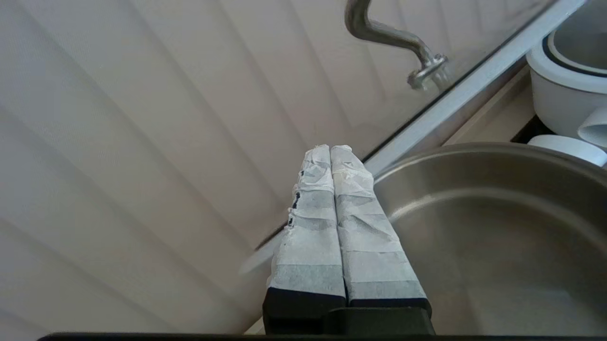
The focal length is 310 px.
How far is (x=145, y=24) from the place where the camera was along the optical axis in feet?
0.960

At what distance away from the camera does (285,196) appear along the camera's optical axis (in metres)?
0.462

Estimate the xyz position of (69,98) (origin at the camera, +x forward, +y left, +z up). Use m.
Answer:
(0.284, 0.219, 0.071)

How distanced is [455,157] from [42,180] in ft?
1.529

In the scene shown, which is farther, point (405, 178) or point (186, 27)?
point (405, 178)

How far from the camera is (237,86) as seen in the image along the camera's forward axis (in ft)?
1.184

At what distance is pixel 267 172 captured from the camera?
1.408 ft

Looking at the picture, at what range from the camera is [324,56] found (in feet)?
1.334

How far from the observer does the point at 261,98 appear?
15.04 inches

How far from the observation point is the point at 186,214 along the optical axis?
0.384 m

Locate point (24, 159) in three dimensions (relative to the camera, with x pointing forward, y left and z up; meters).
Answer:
(0.284, 0.260, 0.015)

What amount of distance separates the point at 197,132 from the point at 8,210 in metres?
0.189

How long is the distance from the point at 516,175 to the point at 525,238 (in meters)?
0.075

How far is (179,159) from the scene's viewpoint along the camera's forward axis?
35.6cm

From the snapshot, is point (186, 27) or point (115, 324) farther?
point (115, 324)

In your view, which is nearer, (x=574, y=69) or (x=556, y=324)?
(x=556, y=324)

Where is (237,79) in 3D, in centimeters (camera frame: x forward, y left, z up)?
(35.7, 7.8, 11.1)

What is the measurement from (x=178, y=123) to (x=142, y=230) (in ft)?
0.440

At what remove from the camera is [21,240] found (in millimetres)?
305

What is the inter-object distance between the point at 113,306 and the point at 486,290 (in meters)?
0.445

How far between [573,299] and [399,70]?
36.2 centimetres
